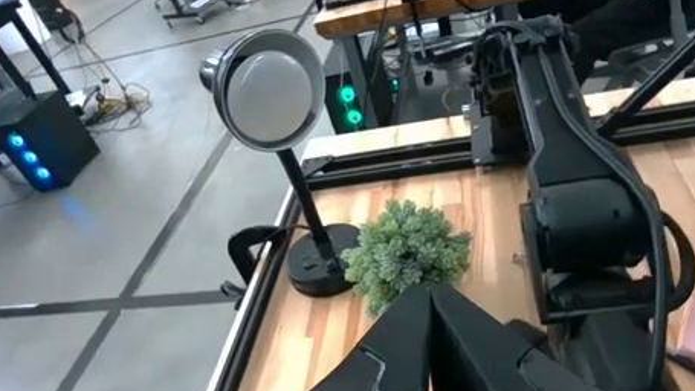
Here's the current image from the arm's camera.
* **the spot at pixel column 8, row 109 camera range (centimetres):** 322
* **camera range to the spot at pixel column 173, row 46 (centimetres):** 520
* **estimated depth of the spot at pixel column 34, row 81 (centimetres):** 401
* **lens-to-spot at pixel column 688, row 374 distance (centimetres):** 45
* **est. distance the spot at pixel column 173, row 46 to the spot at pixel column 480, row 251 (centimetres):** 517
